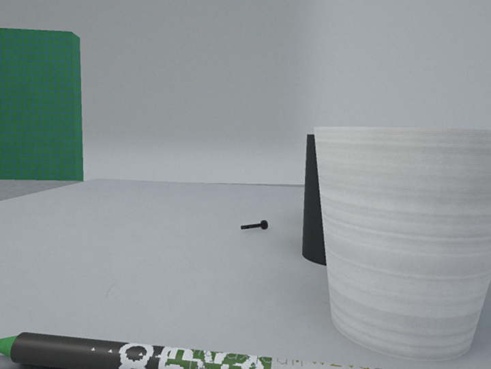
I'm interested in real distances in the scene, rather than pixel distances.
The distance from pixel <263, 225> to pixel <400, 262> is 0.179m.
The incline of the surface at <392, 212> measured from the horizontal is 82 degrees.
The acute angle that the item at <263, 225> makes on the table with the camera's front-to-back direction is 57 degrees.
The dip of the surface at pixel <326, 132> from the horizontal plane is 82 degrees.
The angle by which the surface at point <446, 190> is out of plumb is 8 degrees.
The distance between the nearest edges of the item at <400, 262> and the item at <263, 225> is 0.122m.
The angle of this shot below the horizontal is 7 degrees.
